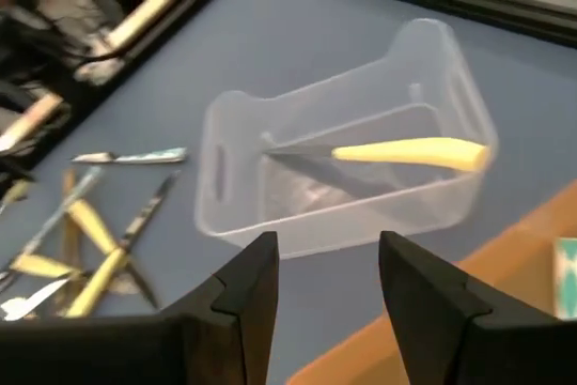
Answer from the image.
how far forward must the claw go to be level with the pale yellow handle at (x=459, y=154)
(Unit: mm)

86 millimetres

Tell me the sideways offset of the green-and-white handle at (x=573, y=262) relative to the end effector. (Unit: mm)

153 millimetres to the right

From the wrist cam's point of view, where is the pale yellow handle at (x=459, y=154) relative to the gripper's aim, horizontally and vertically? (Unit: mm)

78 millimetres to the right, 8 millimetres up

How much more must the gripper move forward for its fingers to be level with the green-and-white handle at (x=573, y=262)? (Unit: mm)

80 millimetres

